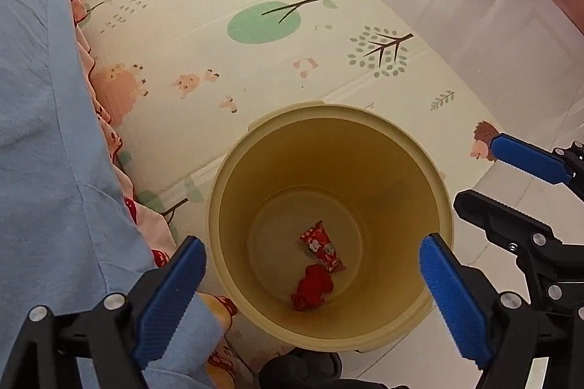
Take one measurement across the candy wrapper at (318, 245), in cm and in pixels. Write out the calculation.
True size ≈ 9.0 cm
Opposite edges: (310, 228), (332, 272)
Size in the image = √((332 − 310)² + (272 − 228)²) = 49 px
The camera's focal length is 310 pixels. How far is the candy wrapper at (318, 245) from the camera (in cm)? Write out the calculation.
Distance = focal length × true size ÷ size in the image = 310 × 9.0 ÷ 49 = 56.9 cm
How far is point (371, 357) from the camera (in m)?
0.507
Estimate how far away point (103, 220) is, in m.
0.219
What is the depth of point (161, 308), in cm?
7.5
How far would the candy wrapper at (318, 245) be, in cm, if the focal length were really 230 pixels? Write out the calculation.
Distance = focal length × true size ÷ size in the image = 230 × 9.0 ÷ 49 = 42.2 cm
